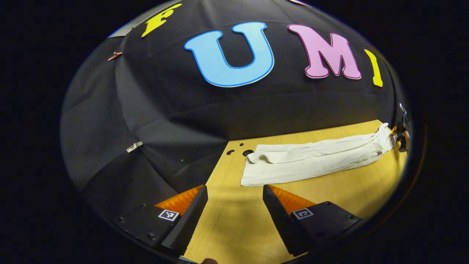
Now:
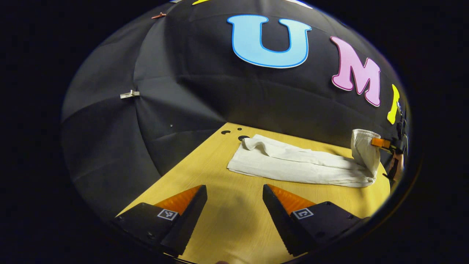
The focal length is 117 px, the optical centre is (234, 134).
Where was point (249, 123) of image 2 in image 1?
[248, 136]
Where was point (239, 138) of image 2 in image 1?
[244, 153]
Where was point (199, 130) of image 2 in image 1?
[207, 156]
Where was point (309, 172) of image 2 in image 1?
[314, 167]
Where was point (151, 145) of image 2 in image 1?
[172, 180]
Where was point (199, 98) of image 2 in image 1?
[195, 129]
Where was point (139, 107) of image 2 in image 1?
[148, 154]
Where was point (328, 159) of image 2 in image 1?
[330, 147]
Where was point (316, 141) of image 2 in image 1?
[314, 132]
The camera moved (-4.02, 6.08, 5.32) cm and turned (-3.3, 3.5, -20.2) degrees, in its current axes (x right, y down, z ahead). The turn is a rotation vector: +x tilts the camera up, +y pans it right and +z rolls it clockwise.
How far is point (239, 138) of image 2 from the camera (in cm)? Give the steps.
Match in image 1: (244, 153)
Lens distortion: small
Without the rotation = (244, 153) rotated by (3.3, -3.5, 20.2) degrees = (231, 147)
Shift in y = 147 - 138 = 9 px, too small to triangulate
Depth ≈ 50.5 cm
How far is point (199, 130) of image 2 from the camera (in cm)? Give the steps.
Match in image 1: (207, 156)
Lens distortion: small
Without the rotation = (207, 156) rotated by (3.3, -3.5, 20.2) degrees = (195, 138)
Shift in y = 138 - 130 = 8 px, too small to triangulate
Depth ≈ 61.0 cm
